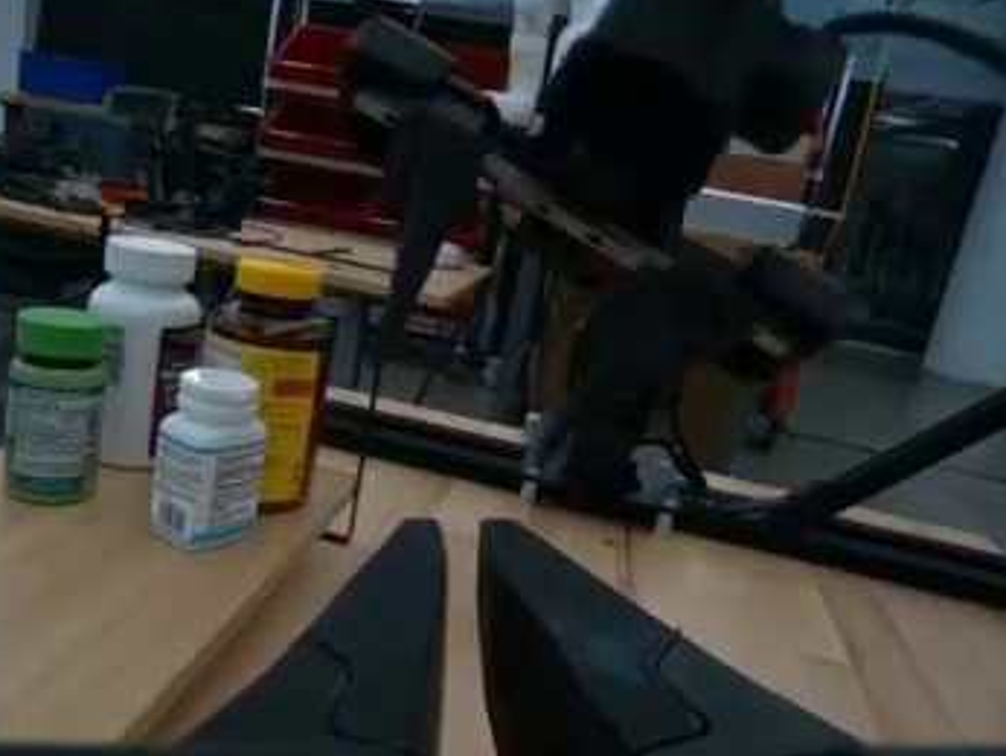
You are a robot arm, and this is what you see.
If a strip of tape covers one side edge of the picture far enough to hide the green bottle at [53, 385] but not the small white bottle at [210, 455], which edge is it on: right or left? Left
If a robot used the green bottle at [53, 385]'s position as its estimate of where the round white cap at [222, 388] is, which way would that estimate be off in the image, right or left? Left
